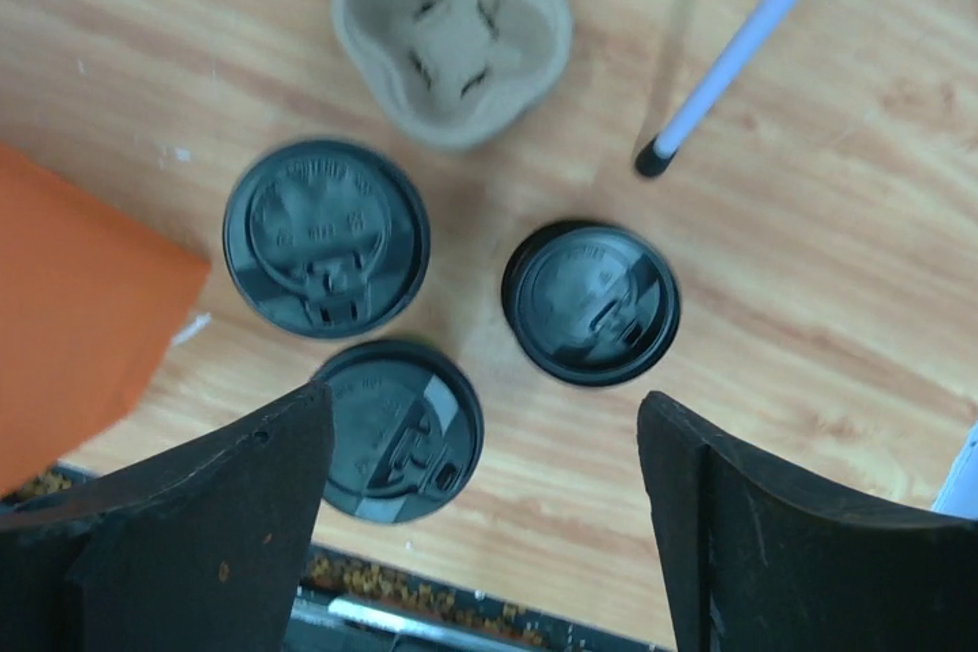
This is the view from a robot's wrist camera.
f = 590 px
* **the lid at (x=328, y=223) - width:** 8.6 cm
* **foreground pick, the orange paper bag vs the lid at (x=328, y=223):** the lid
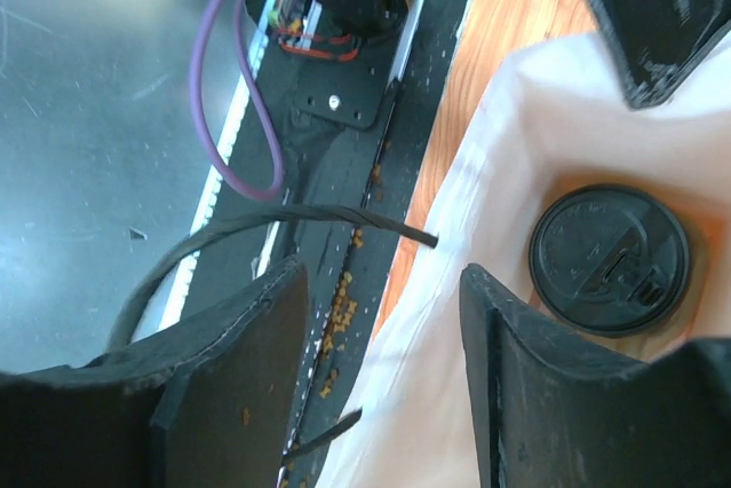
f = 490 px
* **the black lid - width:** 8.7 cm
